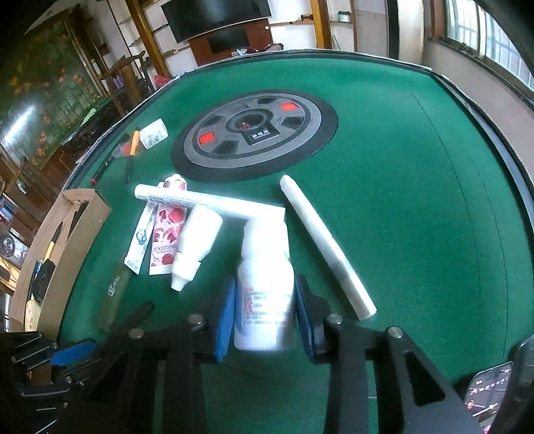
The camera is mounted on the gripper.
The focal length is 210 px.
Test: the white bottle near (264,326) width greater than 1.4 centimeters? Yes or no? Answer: yes
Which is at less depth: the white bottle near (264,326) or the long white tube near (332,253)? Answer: white bottle
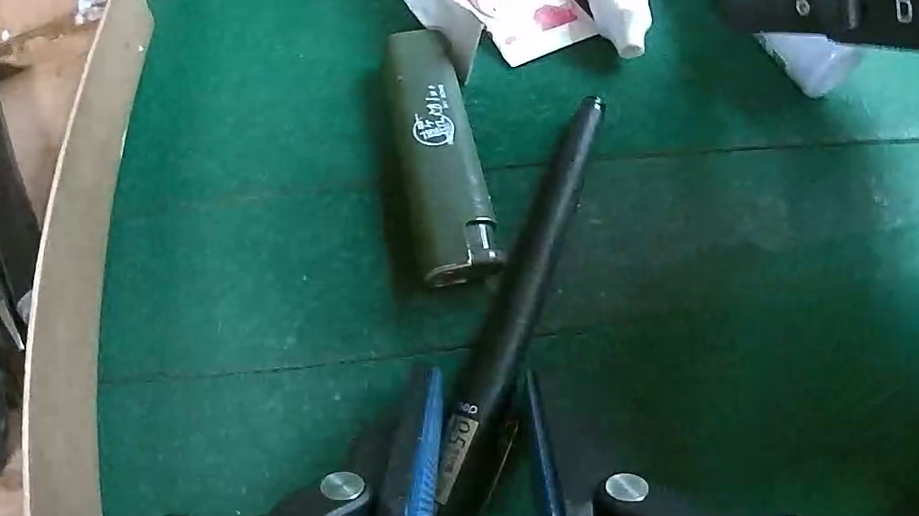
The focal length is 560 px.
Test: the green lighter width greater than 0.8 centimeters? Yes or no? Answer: yes
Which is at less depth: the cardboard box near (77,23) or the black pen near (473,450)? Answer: black pen
